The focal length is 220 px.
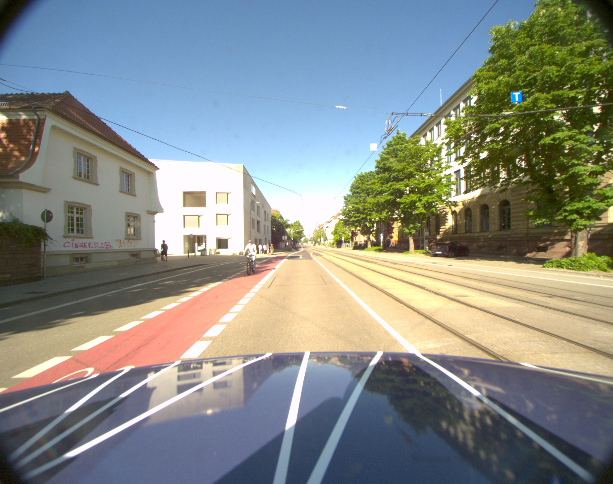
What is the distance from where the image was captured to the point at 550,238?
1657cm

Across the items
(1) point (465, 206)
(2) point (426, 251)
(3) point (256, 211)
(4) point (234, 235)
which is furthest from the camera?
(3) point (256, 211)

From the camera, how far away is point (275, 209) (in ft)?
258

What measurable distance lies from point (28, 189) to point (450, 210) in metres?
36.1

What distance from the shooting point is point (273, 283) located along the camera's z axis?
368 inches

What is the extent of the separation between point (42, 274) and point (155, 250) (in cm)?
809

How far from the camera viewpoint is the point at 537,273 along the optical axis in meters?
11.1

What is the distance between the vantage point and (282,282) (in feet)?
30.9

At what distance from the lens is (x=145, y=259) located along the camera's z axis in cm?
1699

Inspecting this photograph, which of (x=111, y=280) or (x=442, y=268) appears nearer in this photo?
(x=111, y=280)

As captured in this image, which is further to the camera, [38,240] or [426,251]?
[426,251]

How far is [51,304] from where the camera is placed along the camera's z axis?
6.84 meters

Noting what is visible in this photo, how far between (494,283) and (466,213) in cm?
2134

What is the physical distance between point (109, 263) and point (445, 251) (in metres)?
26.7

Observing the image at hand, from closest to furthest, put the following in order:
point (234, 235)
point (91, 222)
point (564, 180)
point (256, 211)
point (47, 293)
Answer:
point (47, 293)
point (564, 180)
point (91, 222)
point (234, 235)
point (256, 211)

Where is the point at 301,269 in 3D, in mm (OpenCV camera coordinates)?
(-412, 1620, 13818)

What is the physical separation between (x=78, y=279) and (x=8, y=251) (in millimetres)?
2589

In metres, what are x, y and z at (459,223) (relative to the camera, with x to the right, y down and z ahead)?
(18.62, -2.59, 26.48)

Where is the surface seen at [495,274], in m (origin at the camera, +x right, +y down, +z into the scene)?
(9.46, 1.50, 10.85)

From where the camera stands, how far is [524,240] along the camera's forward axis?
1845 centimetres

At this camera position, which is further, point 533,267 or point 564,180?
point 533,267

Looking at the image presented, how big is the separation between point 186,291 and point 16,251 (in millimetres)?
7315

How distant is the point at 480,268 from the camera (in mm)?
13318
